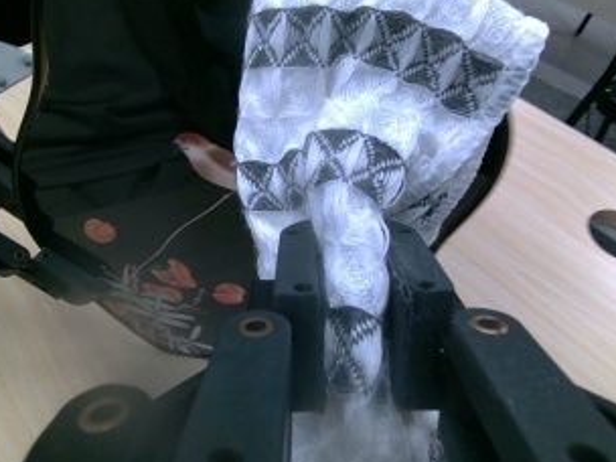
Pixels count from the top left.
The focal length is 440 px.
3D distance between the surface at (17, 383) and the cloth at (363, 110): 11 in.
depth of the cloth at (363, 110): 4 in.
the surface at (392, 173) to the surface at (515, 282) dist: 11 in.
lens-to-surface at (519, 69) distance: 4 in.
estimated depth of the surface at (392, 173): 4 in.
the surface at (343, 363) depth value: 3 in.
